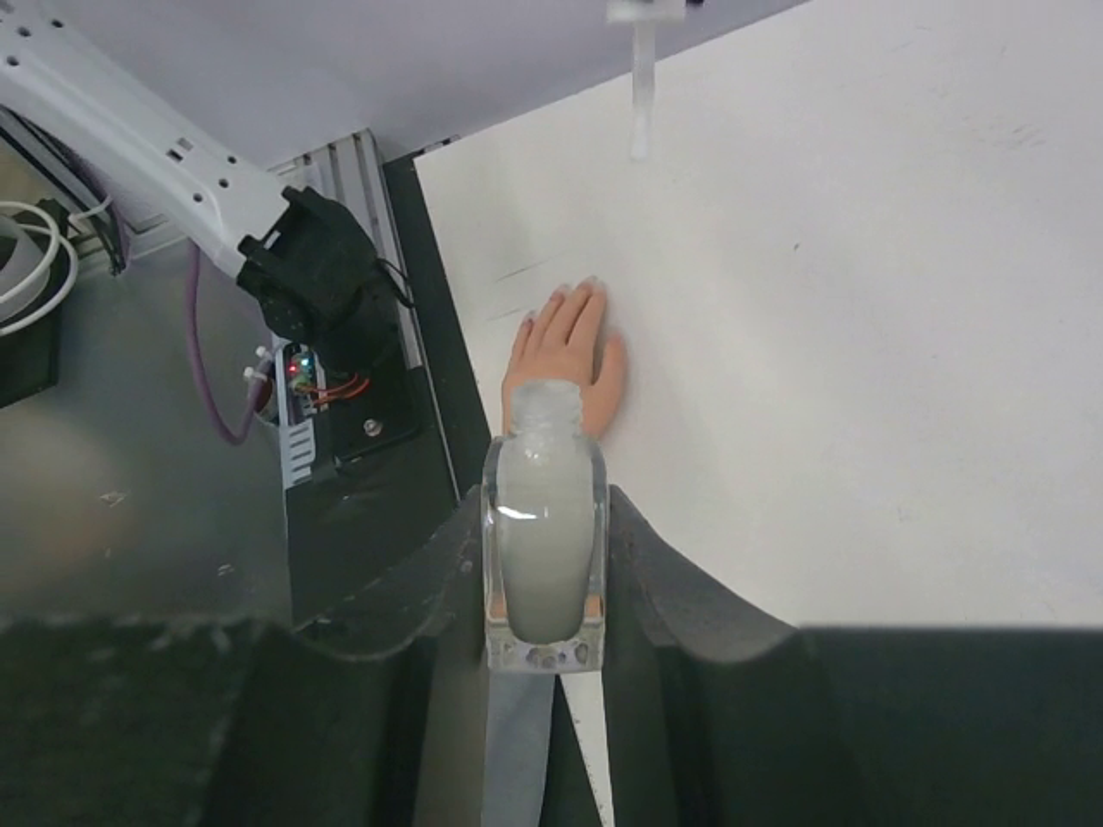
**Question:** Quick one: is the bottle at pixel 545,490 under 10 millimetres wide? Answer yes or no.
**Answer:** no

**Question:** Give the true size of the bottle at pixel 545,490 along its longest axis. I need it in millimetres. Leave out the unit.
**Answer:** 49

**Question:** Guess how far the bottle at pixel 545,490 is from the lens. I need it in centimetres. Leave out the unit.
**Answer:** 11.2

